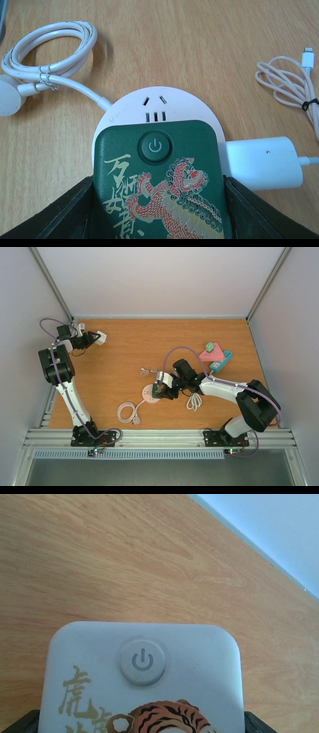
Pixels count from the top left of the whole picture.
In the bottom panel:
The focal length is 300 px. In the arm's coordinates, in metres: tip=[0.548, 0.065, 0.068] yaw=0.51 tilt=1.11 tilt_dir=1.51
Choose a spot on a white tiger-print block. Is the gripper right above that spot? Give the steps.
White tiger-print block: at (145, 723)
Spot straight below the gripper: (139, 726)
Error right in the picture ~ -0.013 m (as if seen from straight overhead; perspective puts the point's pixel right of the landing spot)
Error up in the picture ~ 0.000 m
Picture right, in the arm's axes = (cos(yaw), sin(yaw)) = (cos(0.51), sin(0.51)) = (0.873, 0.488)
Picture up, in the arm's axes = (-sin(yaw), cos(yaw)) = (-0.488, 0.873)
Move = error right * picture right + error up * picture up = -0.013 * (0.873, 0.488) + 0.000 * (-0.488, 0.873) = (-0.011, -0.006) m
New position = tip + move = (0.548, 0.065) + (-0.011, -0.006) = (0.537, 0.059) m
Distance to move = sqrt((-0.011)**2 + (-0.006)**2) = 0.013 m
Lined up (within 0.02 m)? 0.013 < 0.02, so yes
